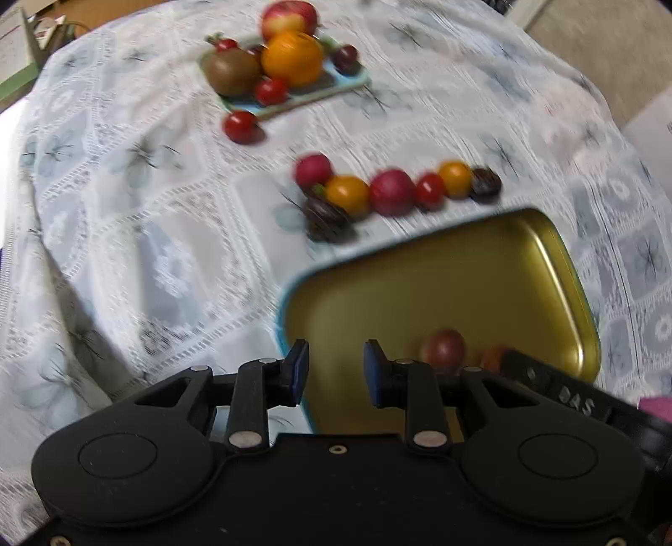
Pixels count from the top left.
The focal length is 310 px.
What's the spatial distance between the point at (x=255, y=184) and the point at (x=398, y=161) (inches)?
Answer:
5.7 inches
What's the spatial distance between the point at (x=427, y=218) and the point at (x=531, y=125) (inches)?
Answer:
10.8 inches
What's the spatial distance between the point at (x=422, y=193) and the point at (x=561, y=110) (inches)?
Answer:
15.6 inches
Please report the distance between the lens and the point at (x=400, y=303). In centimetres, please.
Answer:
25.0 centimetres
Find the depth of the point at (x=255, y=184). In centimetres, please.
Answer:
25.6 centimetres
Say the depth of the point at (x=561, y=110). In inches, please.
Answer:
15.3 inches
